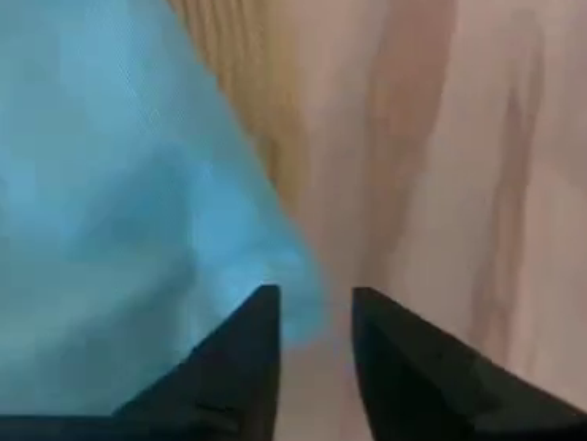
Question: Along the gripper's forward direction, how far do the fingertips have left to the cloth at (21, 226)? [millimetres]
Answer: approx. 32 millimetres

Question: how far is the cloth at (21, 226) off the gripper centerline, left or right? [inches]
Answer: 3.0 inches left

